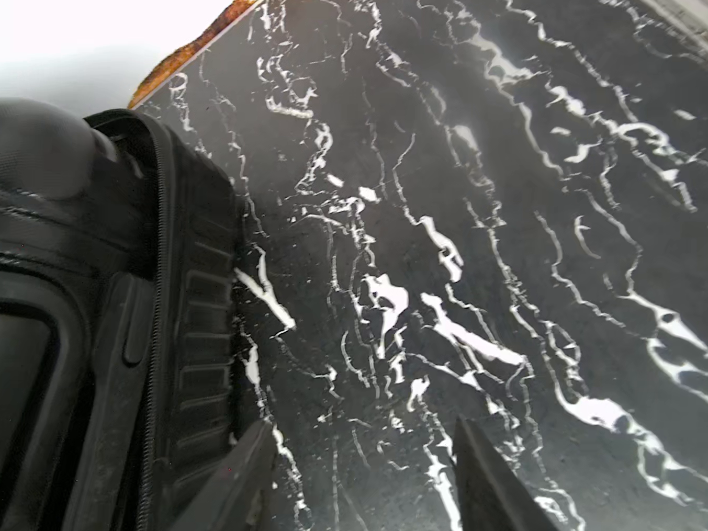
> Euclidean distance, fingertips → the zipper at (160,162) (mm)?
Distance is 218 millimetres.
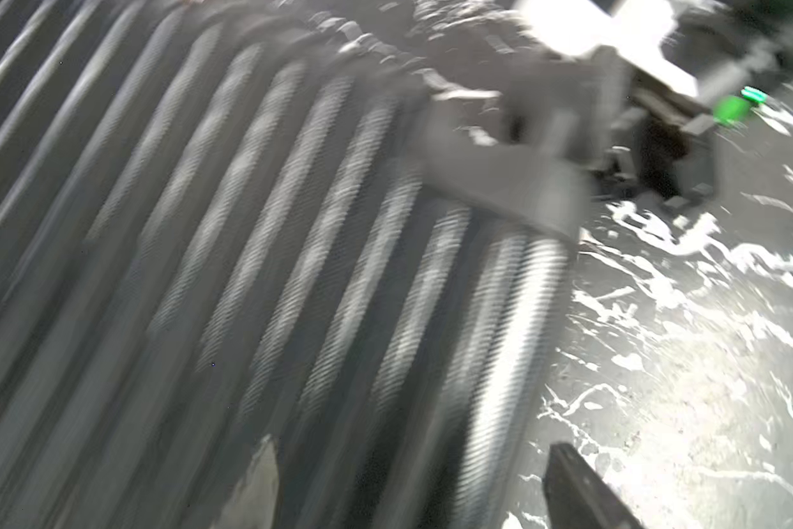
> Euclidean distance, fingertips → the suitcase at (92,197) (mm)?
Distance is 155 millimetres.
